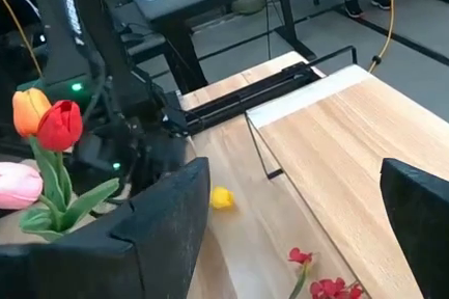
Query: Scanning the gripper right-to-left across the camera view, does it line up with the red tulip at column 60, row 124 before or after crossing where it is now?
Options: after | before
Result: after
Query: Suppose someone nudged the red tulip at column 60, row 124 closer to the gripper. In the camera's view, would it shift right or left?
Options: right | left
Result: right
